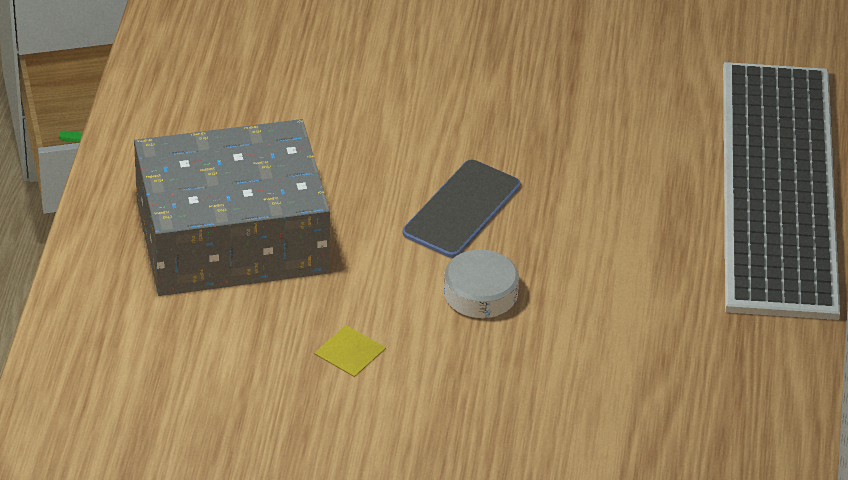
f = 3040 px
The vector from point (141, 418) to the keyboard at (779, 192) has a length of 0.82 m.
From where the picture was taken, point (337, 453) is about 3.30 m away.
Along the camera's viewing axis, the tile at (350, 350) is 3.41 m out.
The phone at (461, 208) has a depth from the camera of 3.58 m.
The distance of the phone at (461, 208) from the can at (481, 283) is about 0.16 m.
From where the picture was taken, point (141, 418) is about 3.33 m away.
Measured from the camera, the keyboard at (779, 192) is 3.61 m away.
